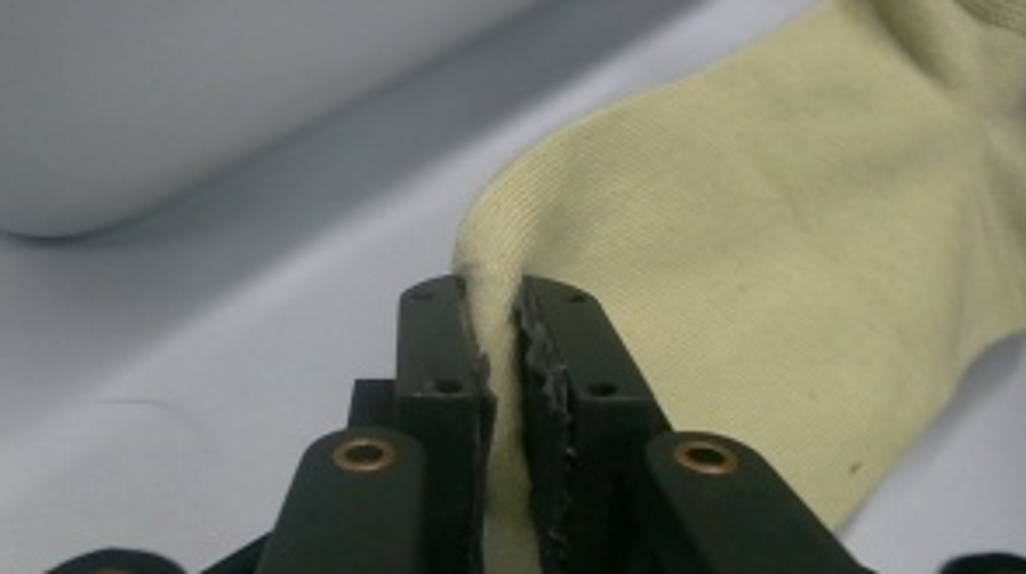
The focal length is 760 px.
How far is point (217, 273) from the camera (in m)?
0.168
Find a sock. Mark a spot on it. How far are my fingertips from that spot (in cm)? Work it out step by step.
Where the fingertips would meet: at (506, 412), depth ≈ 11.4 cm
Sock: at (822, 213), depth ≈ 14.4 cm
Forward = object depth - fingertip depth = 14.4 - 11.4 = 3.0 cm
Right of the fingertips ≈ 6.3 cm
Down from the fingertips ≈ -3.6 cm
Total distance = √(forward² + right² + down²) = √(3.0² + 6.3² + (-3.6)²) = 7.9 cm
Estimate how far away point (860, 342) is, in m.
0.133
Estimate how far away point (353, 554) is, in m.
0.063
